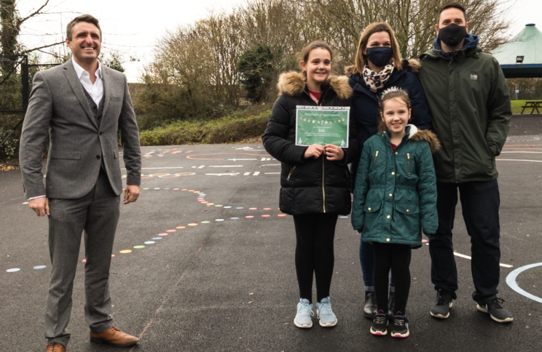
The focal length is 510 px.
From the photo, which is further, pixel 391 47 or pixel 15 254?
pixel 15 254

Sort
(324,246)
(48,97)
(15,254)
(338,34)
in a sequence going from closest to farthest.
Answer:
(48,97) → (324,246) → (15,254) → (338,34)

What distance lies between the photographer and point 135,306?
3.94 m

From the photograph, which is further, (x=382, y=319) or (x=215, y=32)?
(x=215, y=32)

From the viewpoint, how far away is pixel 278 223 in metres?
6.80

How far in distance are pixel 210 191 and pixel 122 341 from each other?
21.2 feet

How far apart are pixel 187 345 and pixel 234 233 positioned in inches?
123

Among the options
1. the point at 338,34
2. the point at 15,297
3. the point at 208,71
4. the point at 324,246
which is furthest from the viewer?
the point at 208,71

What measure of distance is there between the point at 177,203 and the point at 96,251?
17.3 feet

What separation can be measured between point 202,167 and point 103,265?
1052 cm

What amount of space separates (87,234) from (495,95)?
289 centimetres

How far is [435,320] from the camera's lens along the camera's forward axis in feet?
11.7

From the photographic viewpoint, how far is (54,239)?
3086mm

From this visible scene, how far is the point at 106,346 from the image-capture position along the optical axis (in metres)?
3.28

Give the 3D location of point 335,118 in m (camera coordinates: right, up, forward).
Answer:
(0.44, 0.39, 3.41)

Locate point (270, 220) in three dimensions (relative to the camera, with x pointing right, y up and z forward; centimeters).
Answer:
(0, -62, 702)

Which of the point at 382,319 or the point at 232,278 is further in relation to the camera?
the point at 232,278

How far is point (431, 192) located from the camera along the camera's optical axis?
10.8ft

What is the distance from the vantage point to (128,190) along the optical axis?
11.5ft

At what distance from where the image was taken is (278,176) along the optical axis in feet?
38.0

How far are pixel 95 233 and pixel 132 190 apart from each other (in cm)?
40

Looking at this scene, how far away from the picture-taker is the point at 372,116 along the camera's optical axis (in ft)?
11.7

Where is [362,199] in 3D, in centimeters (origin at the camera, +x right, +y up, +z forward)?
(62, -16, 342)
